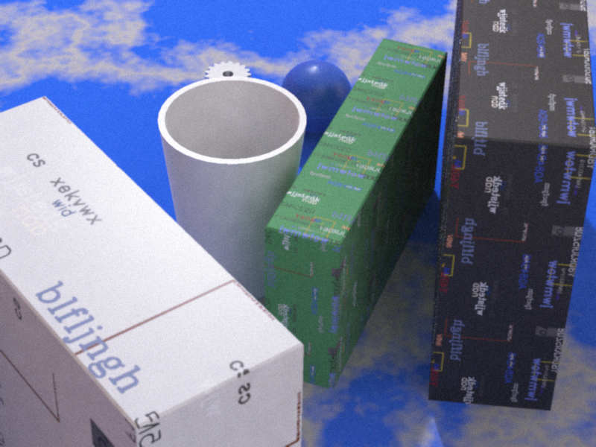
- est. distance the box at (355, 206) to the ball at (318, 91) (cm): 18.4
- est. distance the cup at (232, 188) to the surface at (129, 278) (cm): 24.6
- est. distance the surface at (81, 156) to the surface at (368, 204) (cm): 21.2
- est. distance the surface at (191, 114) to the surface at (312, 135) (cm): 14.5
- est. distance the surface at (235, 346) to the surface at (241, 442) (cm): 3.2
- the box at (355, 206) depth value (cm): 69.6
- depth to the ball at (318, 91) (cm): 86.6
